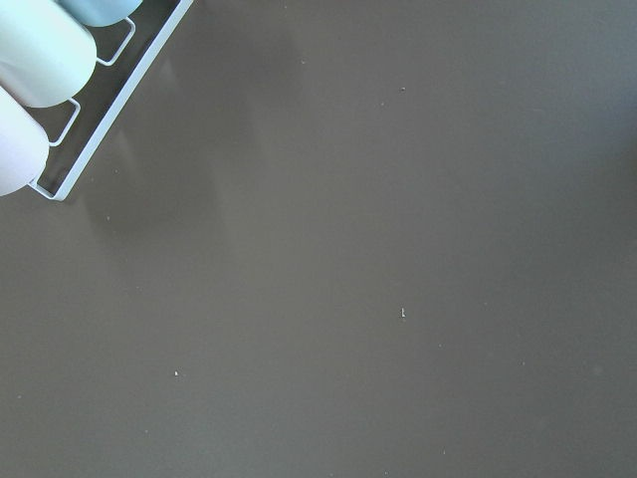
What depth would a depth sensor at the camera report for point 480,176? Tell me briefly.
Estimated at 390 mm.

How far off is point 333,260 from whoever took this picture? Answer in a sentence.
I'd estimate 399 mm.

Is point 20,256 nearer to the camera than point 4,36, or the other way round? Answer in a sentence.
Point 4,36 is closest.

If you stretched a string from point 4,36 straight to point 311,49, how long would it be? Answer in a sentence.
It comes to 225 mm.

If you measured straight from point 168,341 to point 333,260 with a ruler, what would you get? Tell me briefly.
Somewhere around 163 mm.

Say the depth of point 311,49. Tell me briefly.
401 mm or so.

